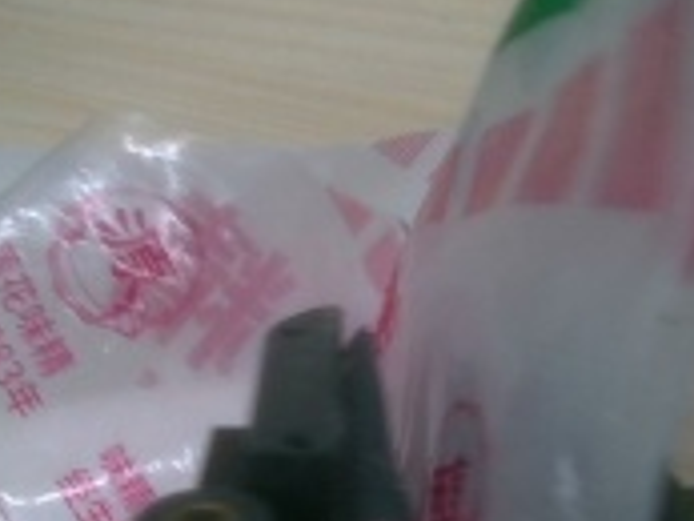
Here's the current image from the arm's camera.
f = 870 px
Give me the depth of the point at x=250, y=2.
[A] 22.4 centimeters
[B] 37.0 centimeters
[A] 22.4 centimeters
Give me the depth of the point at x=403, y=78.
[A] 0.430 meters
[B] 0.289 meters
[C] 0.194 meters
[C] 0.194 meters
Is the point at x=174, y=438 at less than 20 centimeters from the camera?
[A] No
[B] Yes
[B] Yes
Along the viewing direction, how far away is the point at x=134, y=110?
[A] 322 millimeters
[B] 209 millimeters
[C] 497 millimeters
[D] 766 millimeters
[B] 209 millimeters
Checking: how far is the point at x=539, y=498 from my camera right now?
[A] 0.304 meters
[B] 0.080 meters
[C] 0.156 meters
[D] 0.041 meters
[B] 0.080 meters
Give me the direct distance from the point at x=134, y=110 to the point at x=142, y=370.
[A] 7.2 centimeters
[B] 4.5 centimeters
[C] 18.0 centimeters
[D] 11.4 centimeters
[A] 7.2 centimeters
